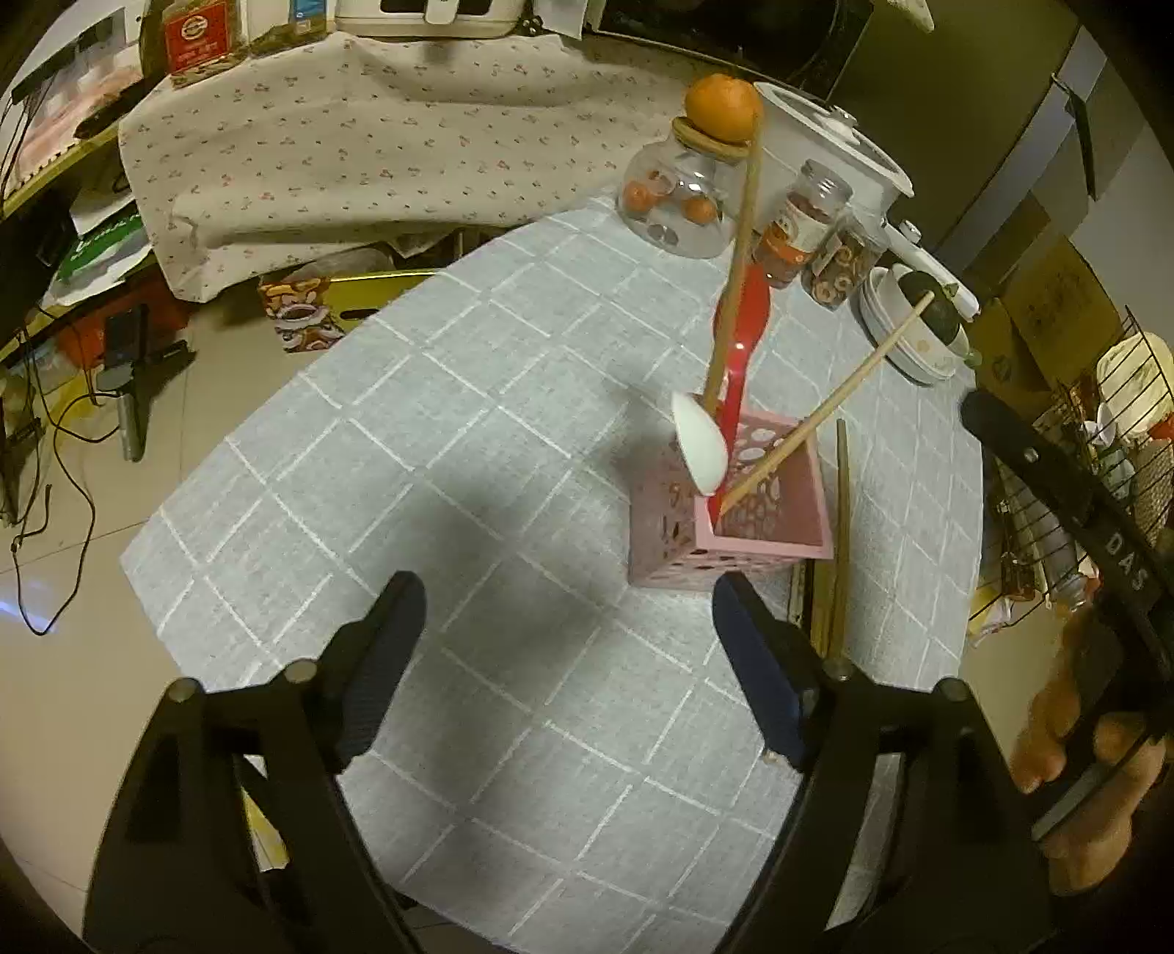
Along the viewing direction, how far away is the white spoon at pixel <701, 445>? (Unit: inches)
about 6.2 in
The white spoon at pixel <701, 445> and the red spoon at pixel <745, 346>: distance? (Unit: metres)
about 0.059 m
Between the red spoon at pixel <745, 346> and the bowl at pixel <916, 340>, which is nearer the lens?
the red spoon
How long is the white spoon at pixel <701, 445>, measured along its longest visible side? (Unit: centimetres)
about 3.8 cm
